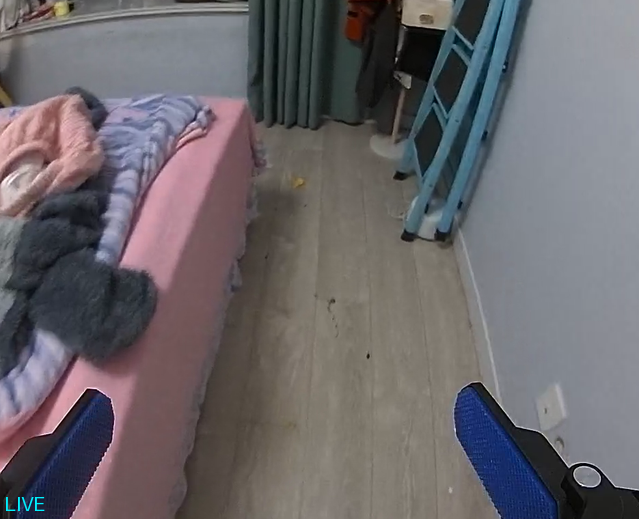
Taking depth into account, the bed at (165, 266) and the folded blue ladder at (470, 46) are 42.0 in apart.
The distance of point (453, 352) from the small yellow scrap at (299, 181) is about 36.7 in.
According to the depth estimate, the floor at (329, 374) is 44.3 in from the camera.
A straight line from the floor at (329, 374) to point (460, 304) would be 20.5 in long.
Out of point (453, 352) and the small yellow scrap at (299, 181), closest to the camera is point (453, 352).
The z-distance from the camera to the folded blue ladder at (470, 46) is 43.7 in.
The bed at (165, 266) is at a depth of 27.6 in.
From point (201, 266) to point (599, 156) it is 34.4 in.
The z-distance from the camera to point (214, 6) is 69.5 in.
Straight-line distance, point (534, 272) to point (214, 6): 72.0 in.
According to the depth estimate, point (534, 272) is 37.9 in from the camera.
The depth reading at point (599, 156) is 27.7 in.
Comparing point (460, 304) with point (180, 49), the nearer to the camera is point (460, 304).
